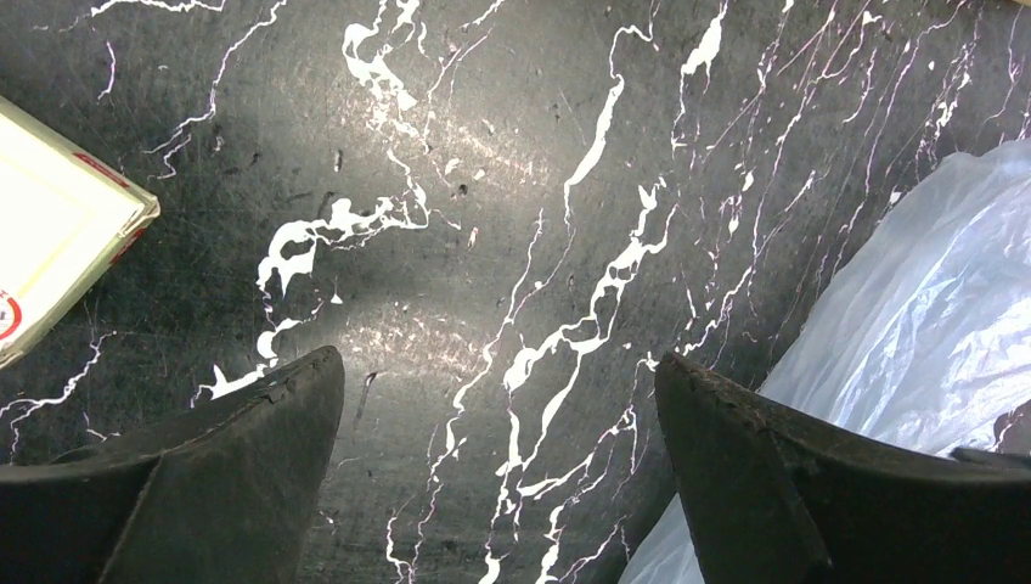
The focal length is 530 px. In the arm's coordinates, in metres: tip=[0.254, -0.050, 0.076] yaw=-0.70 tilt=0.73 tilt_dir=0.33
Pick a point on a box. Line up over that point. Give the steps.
Box: pixel (77, 212)
Going straight down, the gripper lands at: (430, 301)
Gap right in the image ≈ -0.098 m
Gap up in the image ≈ 0.043 m
Image right, in the arm's axes = (cos(yaw), sin(yaw)) = (cos(-0.70), sin(-0.70)) = (0.765, -0.644)
Image up, in the arm's axes = (-sin(yaw), cos(yaw)) = (0.644, 0.765)
Move = gap right × image right + gap up × image up = -0.098 × (0.765, -0.644) + 0.043 × (0.644, 0.765) = (-0.047, 0.096) m
New position = tip + move = (0.254, -0.050) + (-0.047, 0.096) = (0.207, 0.046) m
Distance to move = √((-0.047)² + 0.096²) = 0.107 m
Already lined up (within 0.02 m)? 0.107 ≥ 0.02, so no
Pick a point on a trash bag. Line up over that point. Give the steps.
Trash bag: pixel (903, 365)
Going straight down, the gripper lands at: (430, 301)
Gap right in the image ≈ 0.202 m
Gap up in the image ≈ -0.036 m
Image right, in the arm's axes = (cos(yaw), sin(yaw)) = (cos(-0.70), sin(-0.70)) = (0.765, -0.644)
Image up, in the arm's axes = (-sin(yaw), cos(yaw)) = (0.644, 0.765)
Move = gap right × image right + gap up × image up = 0.202 × (0.765, -0.644) + (-0.036) × (0.644, 0.765) = (0.131, -0.158) m
New position = tip + move = (0.254, -0.050) + (0.131, -0.158) = (0.385, -0.208) m
Distance to move = √(0.131² + (-0.158)²) = 0.205 m
Already lined up (within 0.02 m)? 0.205 ≥ 0.02, so no
